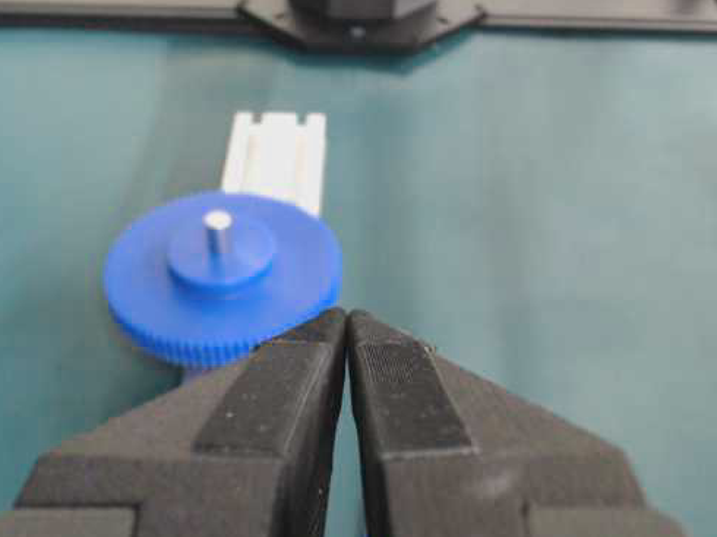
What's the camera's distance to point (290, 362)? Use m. 0.131
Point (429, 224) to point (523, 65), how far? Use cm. 26.5
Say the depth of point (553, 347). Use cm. 51.0
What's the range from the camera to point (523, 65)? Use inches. 31.7
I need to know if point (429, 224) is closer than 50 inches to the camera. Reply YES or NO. YES.
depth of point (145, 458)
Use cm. 9.6
